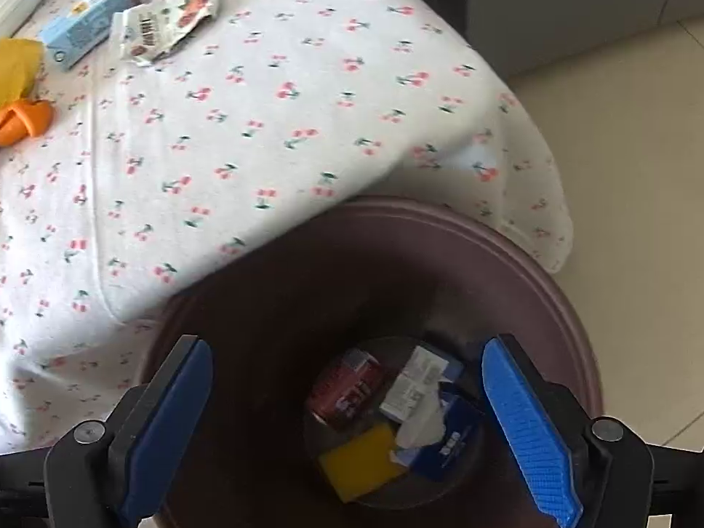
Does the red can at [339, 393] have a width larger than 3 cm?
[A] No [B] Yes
[B] Yes

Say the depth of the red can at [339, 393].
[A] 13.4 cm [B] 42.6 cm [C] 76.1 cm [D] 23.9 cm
[B] 42.6 cm

